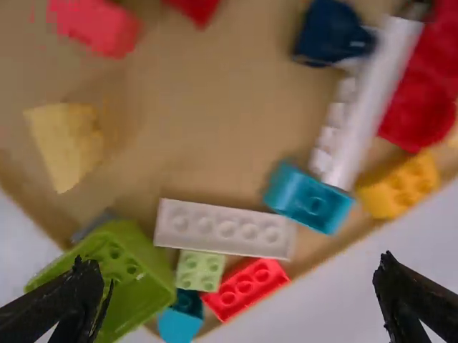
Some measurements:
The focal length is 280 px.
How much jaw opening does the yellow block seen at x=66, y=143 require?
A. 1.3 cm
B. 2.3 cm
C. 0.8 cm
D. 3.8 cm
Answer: D.
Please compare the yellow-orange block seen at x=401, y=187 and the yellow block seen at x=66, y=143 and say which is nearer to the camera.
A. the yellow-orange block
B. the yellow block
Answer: B.
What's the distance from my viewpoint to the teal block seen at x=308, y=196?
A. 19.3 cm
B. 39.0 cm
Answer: A.
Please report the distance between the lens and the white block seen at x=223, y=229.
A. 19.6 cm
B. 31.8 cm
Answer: A.
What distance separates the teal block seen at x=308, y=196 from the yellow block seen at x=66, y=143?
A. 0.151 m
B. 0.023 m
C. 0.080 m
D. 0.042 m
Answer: A.
